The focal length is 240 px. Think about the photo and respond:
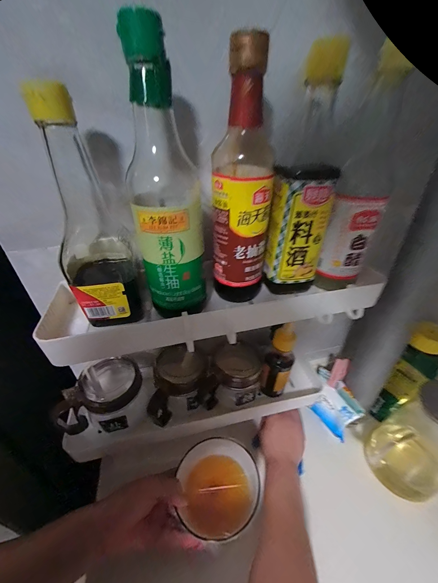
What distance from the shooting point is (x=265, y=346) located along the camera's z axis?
397 mm

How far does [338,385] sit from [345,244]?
0.298 meters

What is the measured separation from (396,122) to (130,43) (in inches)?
9.49

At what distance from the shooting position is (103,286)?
0.777ft

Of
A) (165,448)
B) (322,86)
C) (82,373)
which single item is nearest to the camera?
(322,86)

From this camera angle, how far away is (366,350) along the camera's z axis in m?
0.395

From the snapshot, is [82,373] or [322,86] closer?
[322,86]

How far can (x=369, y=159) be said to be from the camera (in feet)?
0.821

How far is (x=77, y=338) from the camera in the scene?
22.5 centimetres

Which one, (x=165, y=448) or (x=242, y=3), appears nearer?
(x=242, y=3)

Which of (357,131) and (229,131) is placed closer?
(229,131)

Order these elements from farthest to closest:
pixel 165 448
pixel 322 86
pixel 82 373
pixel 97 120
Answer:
pixel 165 448
pixel 82 373
pixel 97 120
pixel 322 86

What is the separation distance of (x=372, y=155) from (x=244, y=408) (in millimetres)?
357

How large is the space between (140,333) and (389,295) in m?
0.329

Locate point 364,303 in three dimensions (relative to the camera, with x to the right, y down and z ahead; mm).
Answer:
(183, 15, 302)

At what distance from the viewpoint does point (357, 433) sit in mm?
462

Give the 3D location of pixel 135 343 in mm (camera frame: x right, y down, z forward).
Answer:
(-86, 53, 246)

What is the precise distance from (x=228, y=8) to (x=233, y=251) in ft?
0.853

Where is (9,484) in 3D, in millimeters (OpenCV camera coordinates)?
(-276, 254, 316)

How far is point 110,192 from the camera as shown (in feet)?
0.853

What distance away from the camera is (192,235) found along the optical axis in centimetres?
22.6

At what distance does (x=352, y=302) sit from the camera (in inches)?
11.55

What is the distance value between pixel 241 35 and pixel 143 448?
555 millimetres
